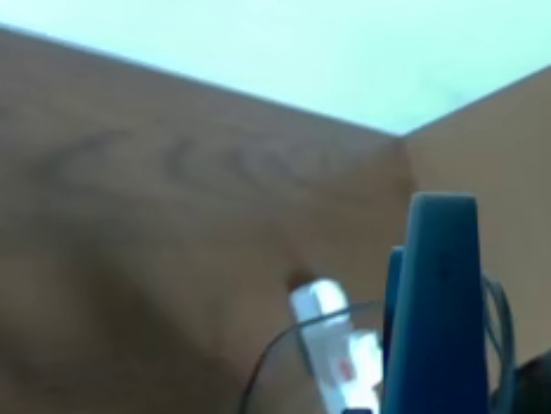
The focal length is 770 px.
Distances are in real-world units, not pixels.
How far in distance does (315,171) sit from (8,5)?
1.373 feet

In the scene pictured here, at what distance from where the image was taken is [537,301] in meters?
1.035

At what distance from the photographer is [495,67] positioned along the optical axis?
97.2 cm

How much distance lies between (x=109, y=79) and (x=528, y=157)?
0.628 meters

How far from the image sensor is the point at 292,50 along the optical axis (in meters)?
0.750

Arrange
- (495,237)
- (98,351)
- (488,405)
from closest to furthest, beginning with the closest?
(488,405), (98,351), (495,237)

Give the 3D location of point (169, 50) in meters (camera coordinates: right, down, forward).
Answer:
(-0.087, -0.134, 0.681)

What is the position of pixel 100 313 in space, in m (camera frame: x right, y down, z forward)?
(-0.111, 0.070, 0.542)

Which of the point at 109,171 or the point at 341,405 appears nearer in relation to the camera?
the point at 109,171

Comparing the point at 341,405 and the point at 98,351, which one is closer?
the point at 98,351

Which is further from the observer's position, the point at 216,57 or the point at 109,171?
the point at 216,57

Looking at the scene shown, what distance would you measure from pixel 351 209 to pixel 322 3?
32.2cm

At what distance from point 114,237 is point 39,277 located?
0.257 ft

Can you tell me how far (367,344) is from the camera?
696 millimetres

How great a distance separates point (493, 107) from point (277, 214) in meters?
0.449

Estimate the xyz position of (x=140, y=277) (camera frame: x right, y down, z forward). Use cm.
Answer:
(-9.3, 5.1, 58.7)

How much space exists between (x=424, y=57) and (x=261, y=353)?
398 millimetres

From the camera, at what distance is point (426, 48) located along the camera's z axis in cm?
83.6

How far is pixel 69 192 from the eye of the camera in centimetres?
56.0

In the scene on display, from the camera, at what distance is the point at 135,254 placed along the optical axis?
1.945 ft

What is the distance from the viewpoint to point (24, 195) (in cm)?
52.9

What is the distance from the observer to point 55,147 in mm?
567

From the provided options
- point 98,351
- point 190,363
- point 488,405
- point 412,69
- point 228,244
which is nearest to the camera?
point 488,405
